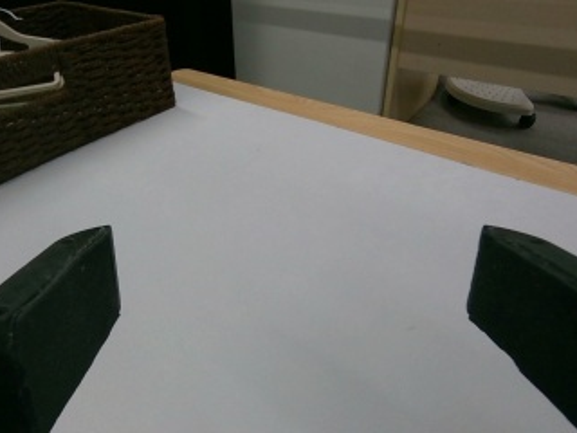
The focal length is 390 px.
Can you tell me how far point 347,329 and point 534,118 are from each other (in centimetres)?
182.3

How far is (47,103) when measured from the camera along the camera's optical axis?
0.41 metres

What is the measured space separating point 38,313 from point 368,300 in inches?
9.70

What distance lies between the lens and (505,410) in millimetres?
223

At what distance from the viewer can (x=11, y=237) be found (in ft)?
1.11

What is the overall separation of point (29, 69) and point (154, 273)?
0.27m

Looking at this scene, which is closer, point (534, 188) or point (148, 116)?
point (534, 188)

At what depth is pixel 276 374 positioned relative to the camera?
23.9cm

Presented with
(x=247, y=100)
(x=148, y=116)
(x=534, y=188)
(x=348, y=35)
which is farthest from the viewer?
(x=348, y=35)

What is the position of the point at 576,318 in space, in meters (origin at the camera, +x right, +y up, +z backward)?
(0.050, -0.018, -0.073)

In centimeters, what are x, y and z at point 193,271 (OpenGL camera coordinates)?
(-7.5, -4.3, -30.5)

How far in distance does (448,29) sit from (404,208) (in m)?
1.20

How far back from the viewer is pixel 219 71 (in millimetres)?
1798

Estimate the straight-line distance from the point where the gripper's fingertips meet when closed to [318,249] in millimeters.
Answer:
213

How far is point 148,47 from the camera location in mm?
483

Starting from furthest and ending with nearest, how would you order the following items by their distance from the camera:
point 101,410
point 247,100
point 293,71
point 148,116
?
point 293,71 → point 247,100 → point 148,116 → point 101,410

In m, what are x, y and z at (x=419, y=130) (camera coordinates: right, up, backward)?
(0.167, 0.110, -0.518)

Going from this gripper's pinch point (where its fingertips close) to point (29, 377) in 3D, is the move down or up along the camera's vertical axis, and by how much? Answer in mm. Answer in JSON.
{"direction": "down", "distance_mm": 19}

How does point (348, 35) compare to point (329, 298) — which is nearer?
point (329, 298)

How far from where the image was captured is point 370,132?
1.691ft

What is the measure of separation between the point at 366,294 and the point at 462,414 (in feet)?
0.30

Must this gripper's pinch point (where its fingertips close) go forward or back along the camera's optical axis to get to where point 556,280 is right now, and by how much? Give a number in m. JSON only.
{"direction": "back", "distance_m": 0.037}

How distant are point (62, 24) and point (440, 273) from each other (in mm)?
673

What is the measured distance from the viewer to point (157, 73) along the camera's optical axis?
508 mm

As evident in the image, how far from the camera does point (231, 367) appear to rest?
9.53 inches

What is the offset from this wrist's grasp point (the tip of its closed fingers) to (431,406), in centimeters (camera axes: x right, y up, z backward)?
(8.0, -10.0, -11.2)

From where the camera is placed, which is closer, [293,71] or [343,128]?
[343,128]
